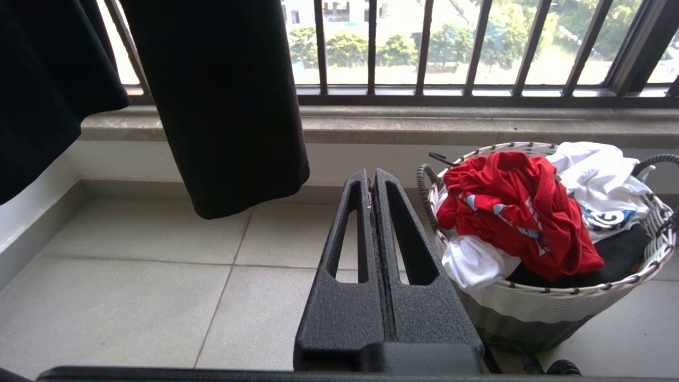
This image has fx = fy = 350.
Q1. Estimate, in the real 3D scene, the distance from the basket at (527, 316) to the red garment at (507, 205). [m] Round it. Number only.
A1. 0.20

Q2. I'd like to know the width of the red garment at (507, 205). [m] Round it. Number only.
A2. 0.14

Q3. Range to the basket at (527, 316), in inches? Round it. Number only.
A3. 21

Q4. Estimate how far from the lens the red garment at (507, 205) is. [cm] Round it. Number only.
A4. 48

